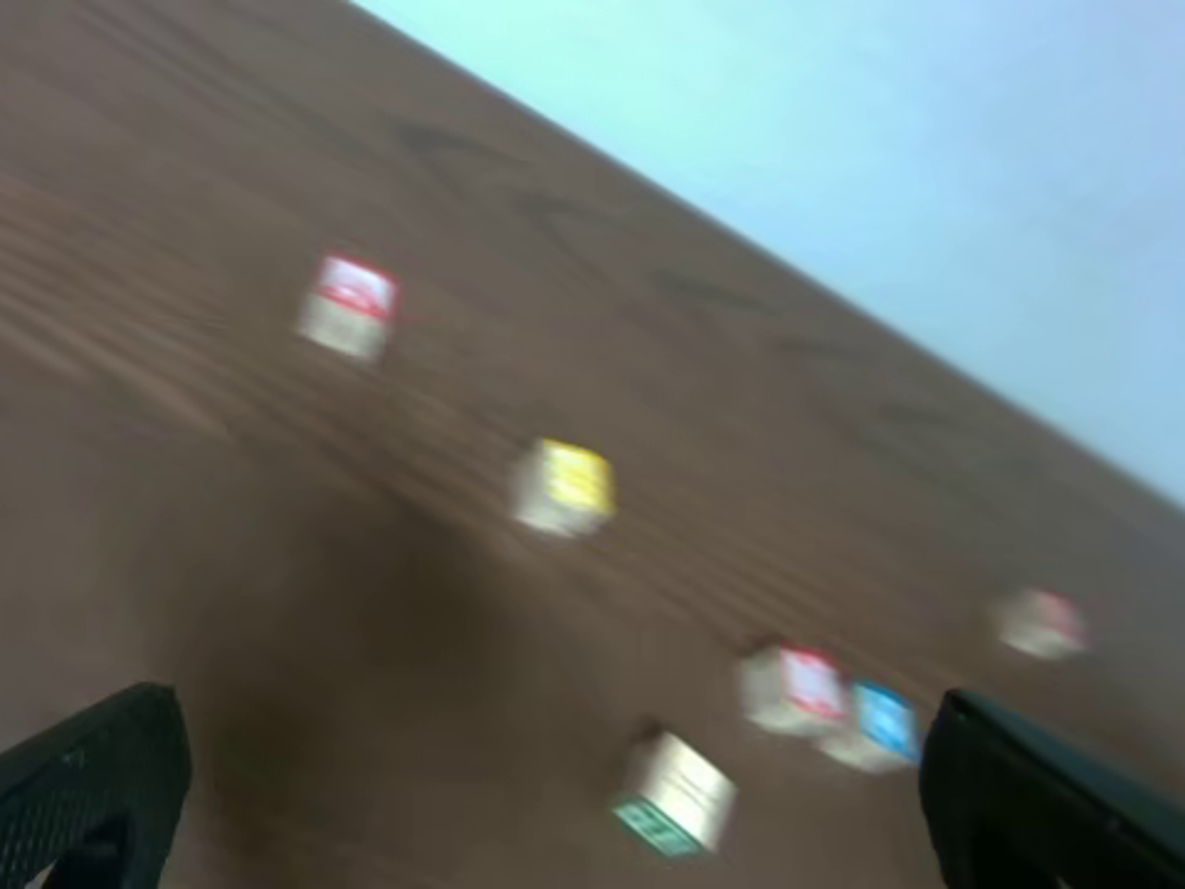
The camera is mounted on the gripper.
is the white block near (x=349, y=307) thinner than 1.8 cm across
No

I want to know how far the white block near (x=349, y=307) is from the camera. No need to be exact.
36 cm

